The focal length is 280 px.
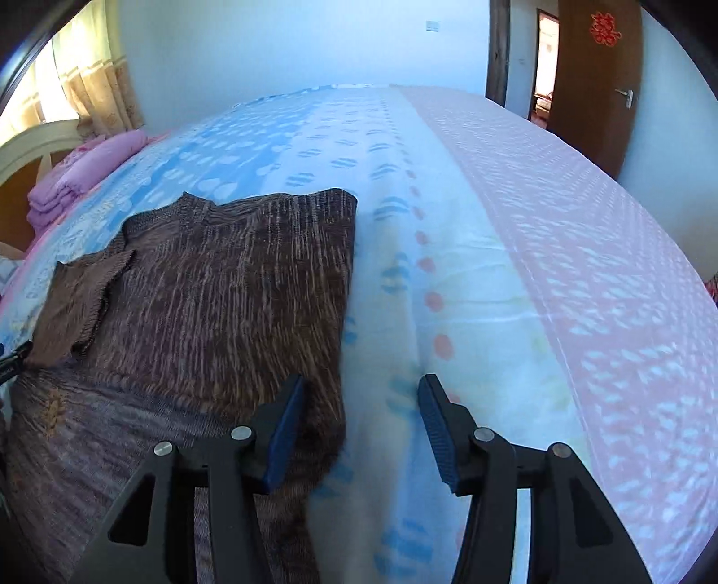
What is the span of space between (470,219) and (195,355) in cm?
22.1

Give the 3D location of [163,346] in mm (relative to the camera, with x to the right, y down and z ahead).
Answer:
(-122, 22, 137)

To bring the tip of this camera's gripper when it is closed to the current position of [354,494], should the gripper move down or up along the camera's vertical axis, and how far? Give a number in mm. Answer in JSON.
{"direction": "down", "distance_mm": 37}

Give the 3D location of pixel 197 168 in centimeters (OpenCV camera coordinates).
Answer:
(-27.6, -23.8, 35.8)

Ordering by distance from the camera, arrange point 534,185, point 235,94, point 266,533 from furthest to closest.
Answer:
1. point 235,94
2. point 534,185
3. point 266,533

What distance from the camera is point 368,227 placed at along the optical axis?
0.197 metres

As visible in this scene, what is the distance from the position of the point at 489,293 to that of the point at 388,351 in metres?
0.076

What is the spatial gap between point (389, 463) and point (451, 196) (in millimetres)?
222

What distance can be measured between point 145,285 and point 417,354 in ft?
0.685

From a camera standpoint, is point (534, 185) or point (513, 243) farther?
point (534, 185)

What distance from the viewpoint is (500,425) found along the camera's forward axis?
0.107 m

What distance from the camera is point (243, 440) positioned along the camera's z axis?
0.216ft

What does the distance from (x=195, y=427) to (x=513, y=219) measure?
0.898 ft

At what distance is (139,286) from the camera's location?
0.170m

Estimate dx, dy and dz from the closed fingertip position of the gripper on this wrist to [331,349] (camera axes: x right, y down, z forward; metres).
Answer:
(-0.016, -0.017, 0.002)

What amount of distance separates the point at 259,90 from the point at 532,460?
226.3 centimetres

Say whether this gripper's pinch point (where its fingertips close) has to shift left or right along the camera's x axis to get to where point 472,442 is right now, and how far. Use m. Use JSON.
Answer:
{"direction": "right", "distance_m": 0.030}

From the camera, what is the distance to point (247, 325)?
0.142 metres

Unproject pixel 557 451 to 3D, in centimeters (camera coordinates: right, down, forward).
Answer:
(5.6, 4.0, 5.6)

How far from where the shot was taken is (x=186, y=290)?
16.2cm

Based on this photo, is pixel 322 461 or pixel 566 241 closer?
pixel 322 461

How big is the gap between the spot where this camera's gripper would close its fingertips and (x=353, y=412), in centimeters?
1.7

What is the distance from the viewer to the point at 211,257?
0.180 meters

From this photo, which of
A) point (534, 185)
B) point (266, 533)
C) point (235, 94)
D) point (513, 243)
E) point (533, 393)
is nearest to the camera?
point (266, 533)

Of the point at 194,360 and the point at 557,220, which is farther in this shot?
the point at 557,220

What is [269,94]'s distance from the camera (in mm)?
1455

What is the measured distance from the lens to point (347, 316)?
15.0cm
